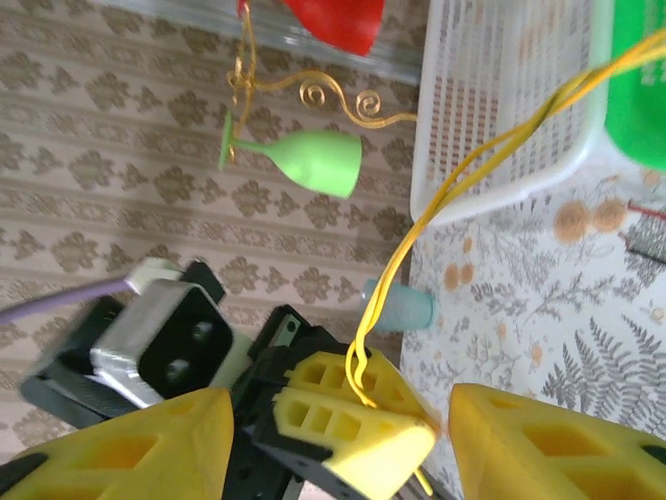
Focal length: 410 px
<question>Which image half, right or left, should the arm drop a lid in so it shares a side with the part of the green basket located at x=637, y=93?</question>
<answer>Right.</answer>
<question>Suppose you trimmed away the right half of the picture. Would most of the green basket located at x=637, y=93 remain?</question>
<answer>No.</answer>
